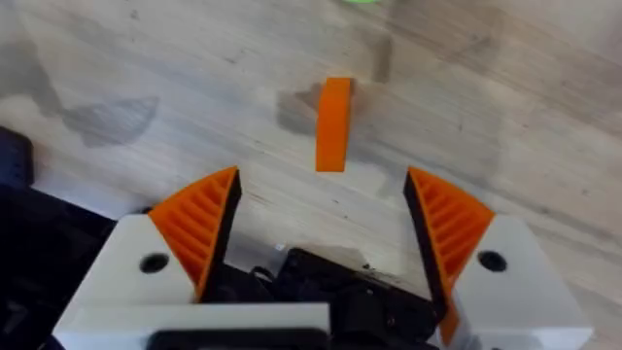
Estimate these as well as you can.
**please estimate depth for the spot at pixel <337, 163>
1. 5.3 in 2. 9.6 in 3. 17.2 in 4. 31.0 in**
2

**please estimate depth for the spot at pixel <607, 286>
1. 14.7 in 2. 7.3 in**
1

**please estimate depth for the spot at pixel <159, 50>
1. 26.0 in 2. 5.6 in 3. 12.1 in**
3

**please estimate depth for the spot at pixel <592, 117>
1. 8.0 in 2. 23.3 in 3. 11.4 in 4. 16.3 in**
3

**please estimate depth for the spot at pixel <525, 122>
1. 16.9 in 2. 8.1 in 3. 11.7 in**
3

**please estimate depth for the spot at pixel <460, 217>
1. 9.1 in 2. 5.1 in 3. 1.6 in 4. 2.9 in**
2

